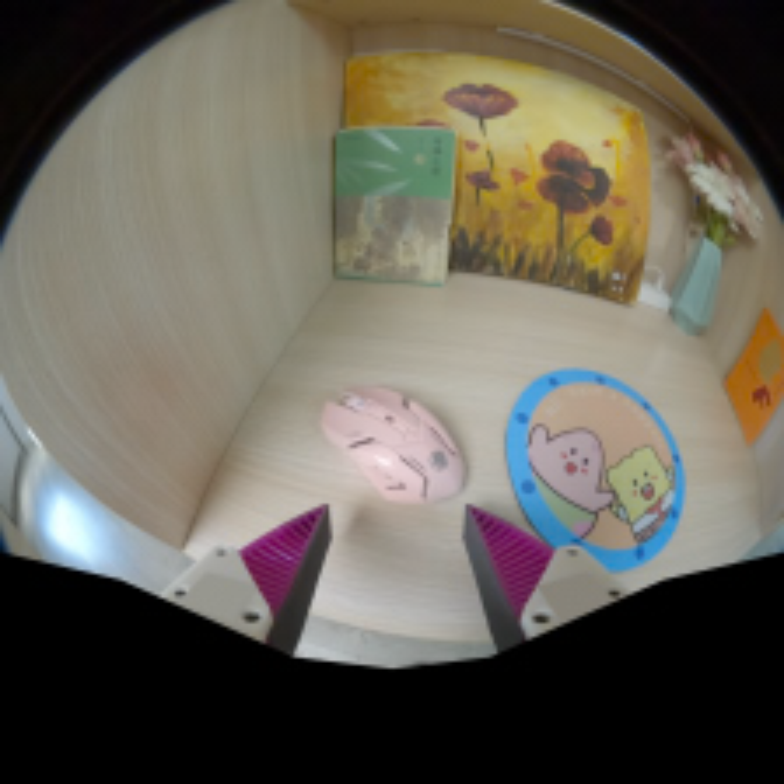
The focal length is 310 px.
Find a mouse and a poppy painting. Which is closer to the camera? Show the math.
Mouse: at (390, 435), depth ~ 20.6 cm
Poppy painting: at (554, 169), depth ~ 30.2 cm
Comparison: 20.6 < 30.2
Answer: mouse
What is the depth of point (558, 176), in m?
0.31
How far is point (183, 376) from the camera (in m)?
0.19
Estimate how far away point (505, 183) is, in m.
0.34
